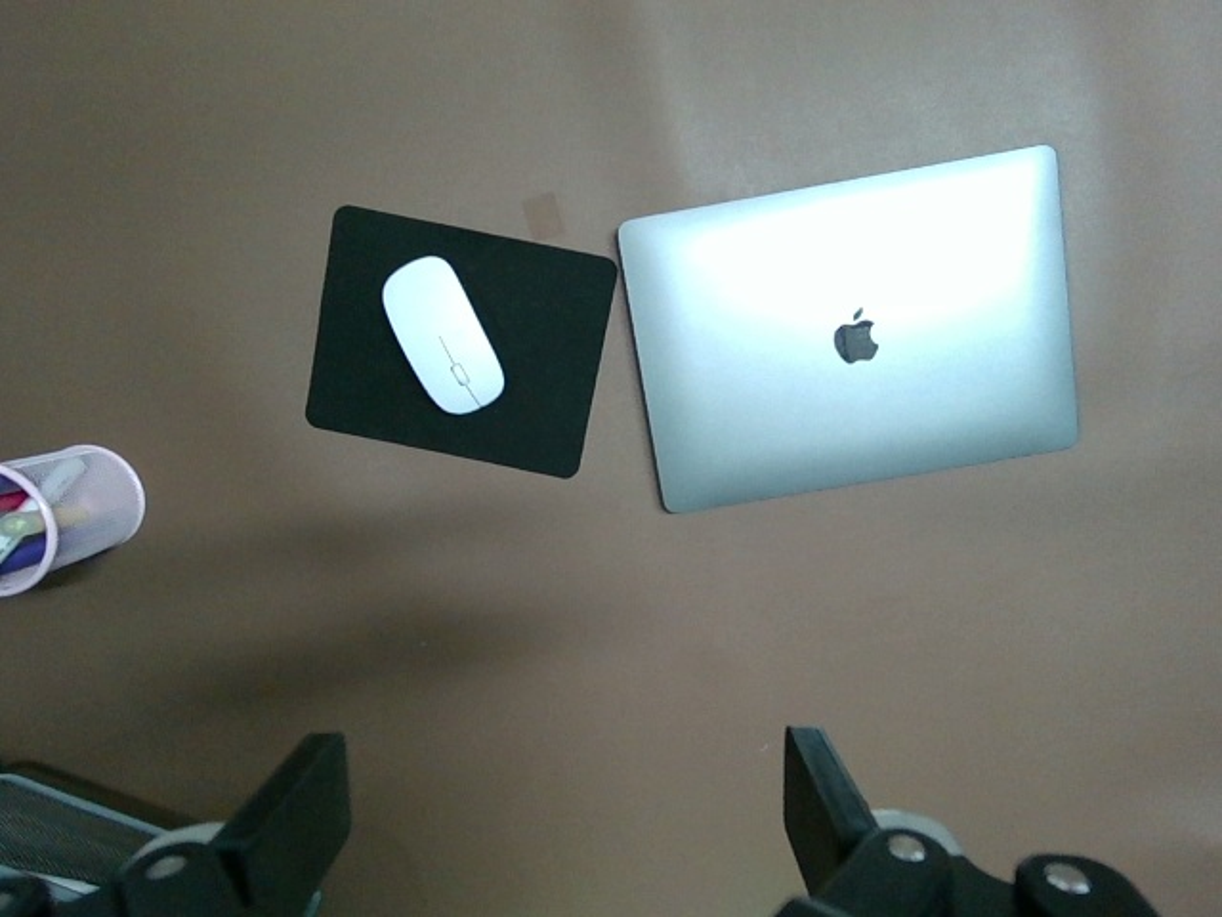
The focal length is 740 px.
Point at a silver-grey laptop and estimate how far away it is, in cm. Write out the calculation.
Position in the image: (860, 337)
Endpoints: (641, 366), (1066, 295)
Size in the image = √((1066 − 641)² + (366 − 295)²) = 431 px
True size ≈ 30.1 cm
Distance from the camera = focal length × true size / size in the image = 740 × 30.1 / 431 = 51.7 cm
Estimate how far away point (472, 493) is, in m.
0.55
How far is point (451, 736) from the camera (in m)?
0.59
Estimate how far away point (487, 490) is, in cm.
55.3
